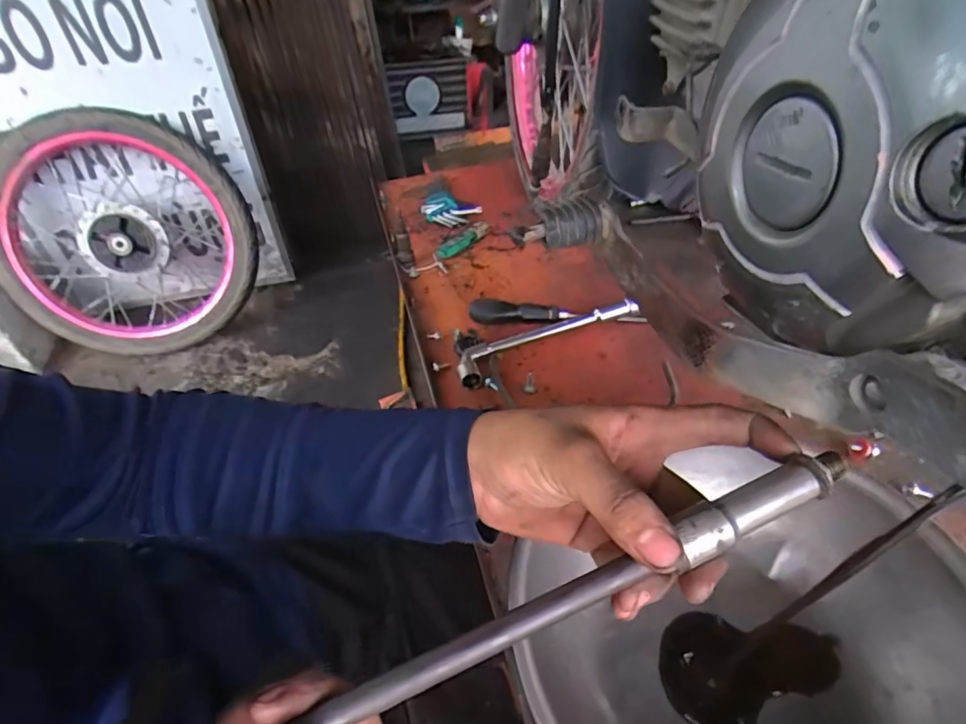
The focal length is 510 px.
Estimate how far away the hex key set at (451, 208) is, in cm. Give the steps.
Edge pixels: (430, 196), (480, 214)
True size: about 8.4 cm
Size in the image = sqrt((480 - 430)^2 + (214 - 196)^2) = 53 px
Distance from the camera = focal length * true size / size in the image = 510 * 8.4 / 53 = 80.8 cm
